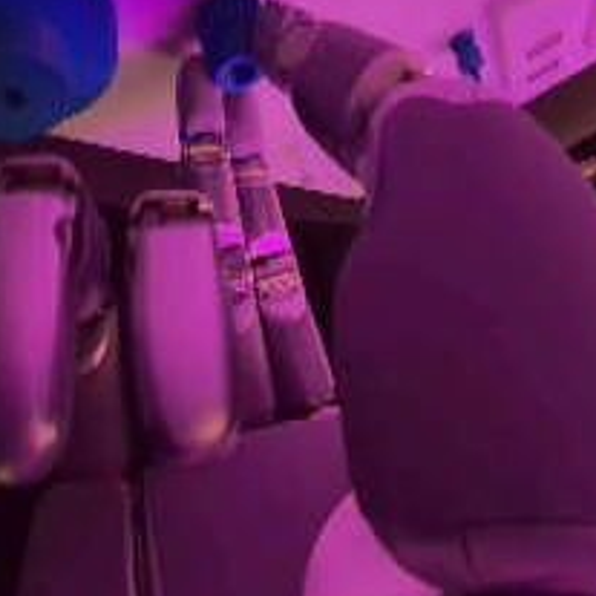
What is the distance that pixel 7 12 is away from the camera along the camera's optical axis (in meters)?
0.061

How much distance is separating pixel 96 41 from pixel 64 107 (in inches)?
0.75

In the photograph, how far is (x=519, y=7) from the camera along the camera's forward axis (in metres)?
0.130

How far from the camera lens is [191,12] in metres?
0.103

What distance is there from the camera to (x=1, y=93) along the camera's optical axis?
2.97 inches

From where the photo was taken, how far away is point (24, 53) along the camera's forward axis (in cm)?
6.8

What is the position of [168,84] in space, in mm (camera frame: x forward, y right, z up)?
(133, -51, 62)

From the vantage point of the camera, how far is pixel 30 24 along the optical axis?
2.59 inches

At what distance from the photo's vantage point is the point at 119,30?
100mm

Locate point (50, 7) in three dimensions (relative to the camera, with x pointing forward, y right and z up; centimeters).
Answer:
(6.7, -5.8, 4.8)

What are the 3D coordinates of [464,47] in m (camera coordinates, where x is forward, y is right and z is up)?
(0.151, 0.077, 0.091)

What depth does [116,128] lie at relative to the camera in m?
0.146

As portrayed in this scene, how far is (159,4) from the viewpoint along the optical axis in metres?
0.095
